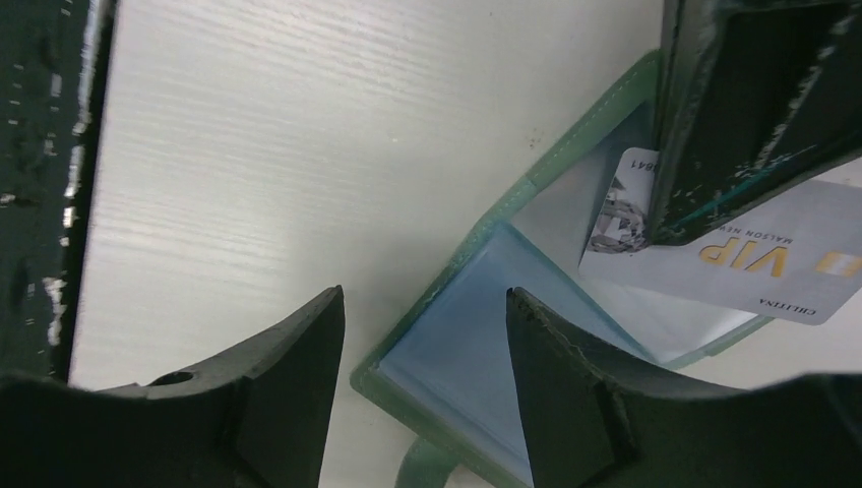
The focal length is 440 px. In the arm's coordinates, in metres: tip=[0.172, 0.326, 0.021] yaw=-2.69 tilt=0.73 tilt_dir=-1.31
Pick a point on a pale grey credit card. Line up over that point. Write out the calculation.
Pale grey credit card: pixel (774, 266)
Spot straight below the gripper: (417, 283)
Error right in the picture ≈ 0.112 m
Error up in the picture ≈ 0.011 m
Picture right, in the arm's axes = (cos(yaw), sin(yaw)) = (cos(-2.69), sin(-2.69)) = (-0.900, -0.436)
Picture up, in the arm's axes = (-sin(yaw), cos(yaw)) = (0.436, -0.900)
Move = error right * picture right + error up * picture up = 0.112 * (-0.900, -0.436) + 0.011 * (0.436, -0.900) = (-0.096, -0.059) m
Goal = tip + move = (0.172, 0.326) + (-0.096, -0.059) = (0.076, 0.267) m
Length of the move = sqrt((-0.096)^2 + (-0.059)^2) = 0.113 m
Lined up before the move (within 0.02 m)? 0.113 >= 0.02, so no
